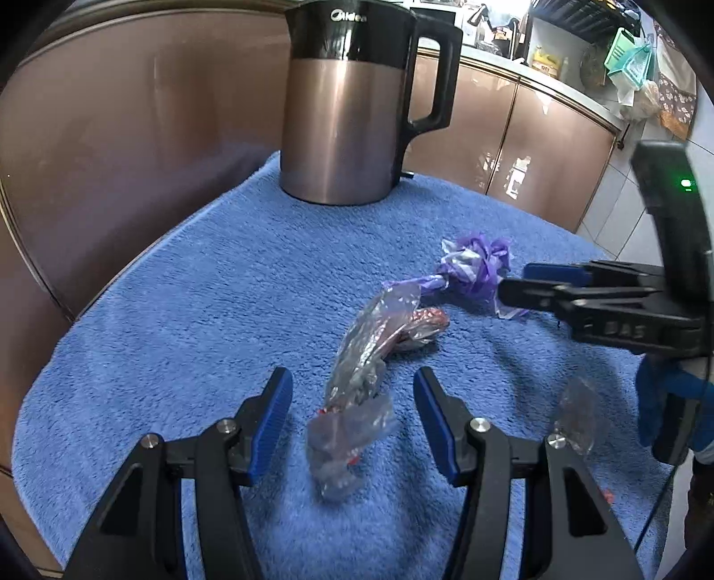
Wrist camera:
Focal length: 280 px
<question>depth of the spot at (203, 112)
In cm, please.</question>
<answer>Looks like 25.2 centimeters.</answer>
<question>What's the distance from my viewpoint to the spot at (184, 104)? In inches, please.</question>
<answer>8.6 inches, roughly.</answer>
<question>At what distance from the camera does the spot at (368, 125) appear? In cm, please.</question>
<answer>Close to 24.0 centimeters.</answer>
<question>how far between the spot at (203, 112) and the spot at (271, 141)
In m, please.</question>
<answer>~0.165 meters</answer>
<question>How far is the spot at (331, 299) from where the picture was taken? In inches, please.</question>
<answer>About 7.7 inches from the camera.</answer>
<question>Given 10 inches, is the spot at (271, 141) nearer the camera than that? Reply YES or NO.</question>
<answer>NO.</answer>
